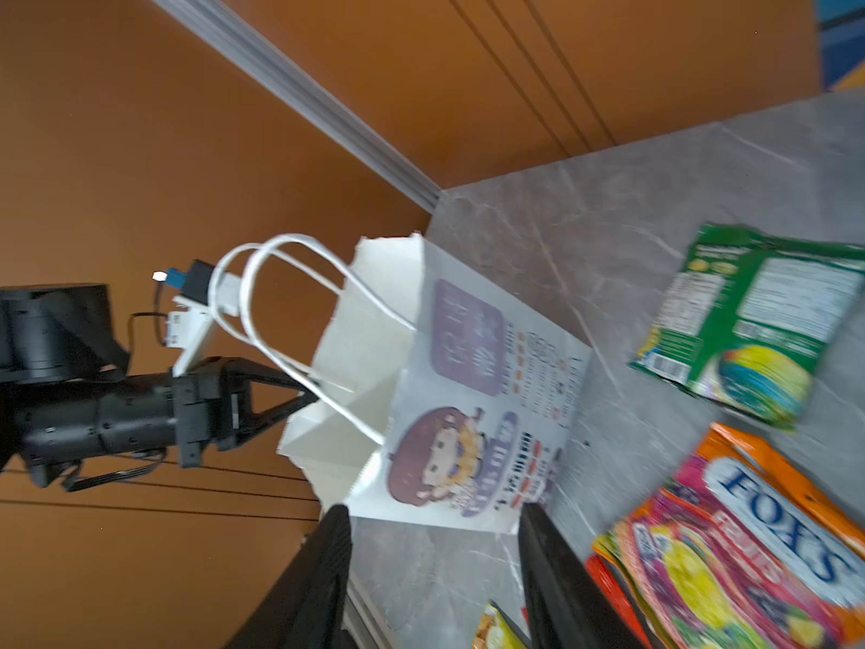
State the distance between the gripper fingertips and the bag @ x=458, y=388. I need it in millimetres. My estimate: 182 millimeters.
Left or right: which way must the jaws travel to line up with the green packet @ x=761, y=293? Right for the green packet @ x=761, y=293.
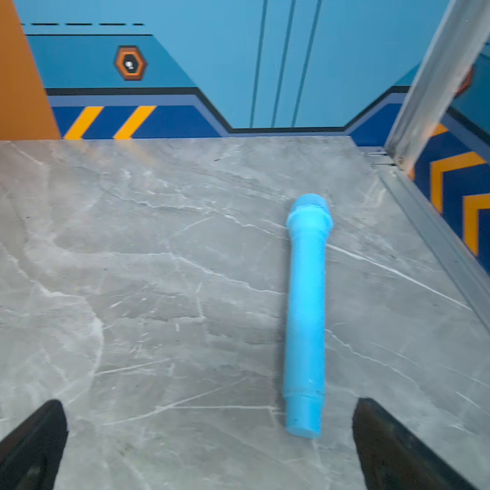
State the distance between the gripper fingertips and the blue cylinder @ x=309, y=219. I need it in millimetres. My estimate: 258 millimeters.
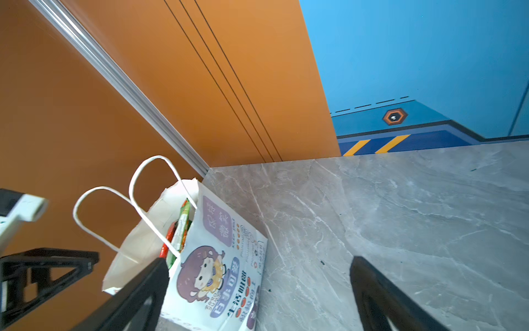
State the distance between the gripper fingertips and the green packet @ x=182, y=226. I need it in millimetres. My estimate: 252 millimeters.
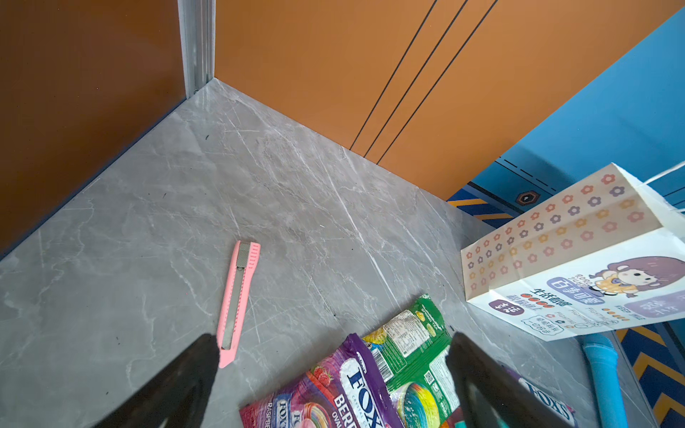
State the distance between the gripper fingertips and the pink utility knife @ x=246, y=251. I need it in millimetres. My estimate: 265 millimeters.
